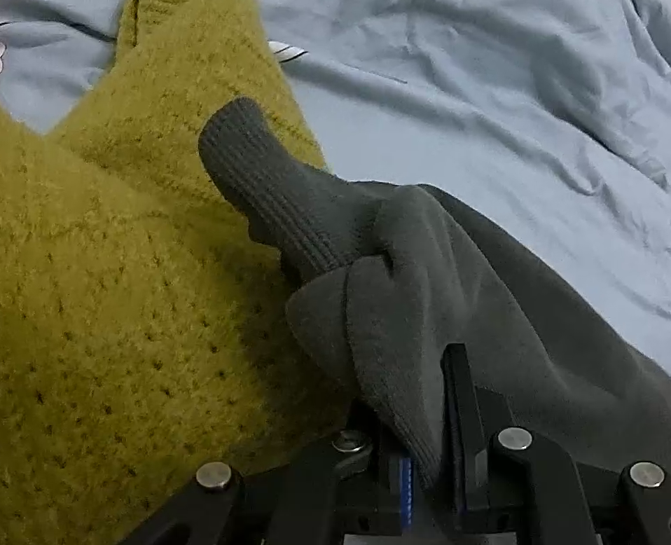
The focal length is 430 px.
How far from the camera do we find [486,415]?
84 mm

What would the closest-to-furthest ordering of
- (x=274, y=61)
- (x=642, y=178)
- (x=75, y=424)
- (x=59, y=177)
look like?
(x=75, y=424)
(x=59, y=177)
(x=274, y=61)
(x=642, y=178)

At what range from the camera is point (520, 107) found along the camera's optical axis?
30.5 cm

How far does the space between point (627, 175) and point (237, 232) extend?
345mm

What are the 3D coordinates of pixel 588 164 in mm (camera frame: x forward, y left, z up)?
(310, -210, 91)

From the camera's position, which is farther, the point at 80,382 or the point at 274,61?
the point at 274,61

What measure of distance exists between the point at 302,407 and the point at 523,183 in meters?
0.24

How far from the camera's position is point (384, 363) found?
0.284 feet

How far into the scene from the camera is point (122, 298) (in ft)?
0.39

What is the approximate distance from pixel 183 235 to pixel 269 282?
0.03 metres

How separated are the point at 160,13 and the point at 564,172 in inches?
12.30

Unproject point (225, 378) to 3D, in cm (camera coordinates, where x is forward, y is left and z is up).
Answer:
(12.6, 3.4, -3.2)

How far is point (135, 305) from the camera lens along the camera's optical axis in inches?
4.77

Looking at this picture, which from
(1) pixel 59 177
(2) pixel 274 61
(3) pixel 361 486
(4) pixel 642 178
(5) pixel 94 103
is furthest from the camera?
(4) pixel 642 178

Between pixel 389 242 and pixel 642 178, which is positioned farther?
pixel 642 178

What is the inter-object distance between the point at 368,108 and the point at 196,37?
0.421 ft

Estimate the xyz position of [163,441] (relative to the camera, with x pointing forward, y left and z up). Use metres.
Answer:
(0.107, 0.049, -0.046)

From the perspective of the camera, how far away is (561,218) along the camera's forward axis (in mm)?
292

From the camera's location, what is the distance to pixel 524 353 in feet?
0.40

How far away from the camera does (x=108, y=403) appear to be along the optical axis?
10.5 centimetres

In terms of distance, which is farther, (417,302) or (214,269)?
(214,269)

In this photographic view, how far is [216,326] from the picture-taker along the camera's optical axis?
0.431 feet

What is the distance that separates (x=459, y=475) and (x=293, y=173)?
79 mm
